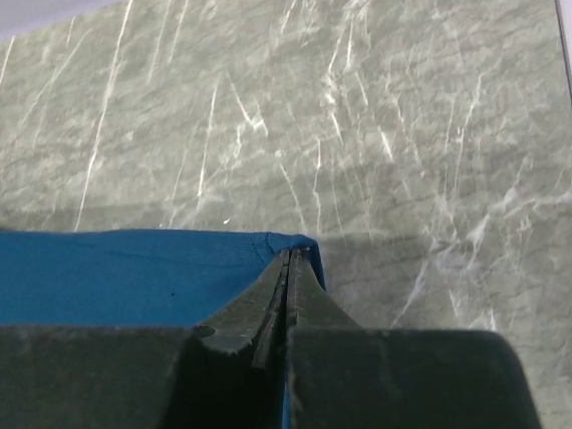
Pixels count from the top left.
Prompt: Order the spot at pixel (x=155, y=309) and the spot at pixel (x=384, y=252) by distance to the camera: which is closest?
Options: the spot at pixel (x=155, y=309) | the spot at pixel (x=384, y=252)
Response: the spot at pixel (x=384, y=252)

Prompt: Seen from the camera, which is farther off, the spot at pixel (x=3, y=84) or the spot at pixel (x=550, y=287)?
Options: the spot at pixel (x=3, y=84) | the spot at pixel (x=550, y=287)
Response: the spot at pixel (x=3, y=84)

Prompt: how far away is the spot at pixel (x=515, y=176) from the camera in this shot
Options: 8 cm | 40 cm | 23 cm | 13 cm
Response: 23 cm

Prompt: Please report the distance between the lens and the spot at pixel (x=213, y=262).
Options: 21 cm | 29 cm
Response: 29 cm

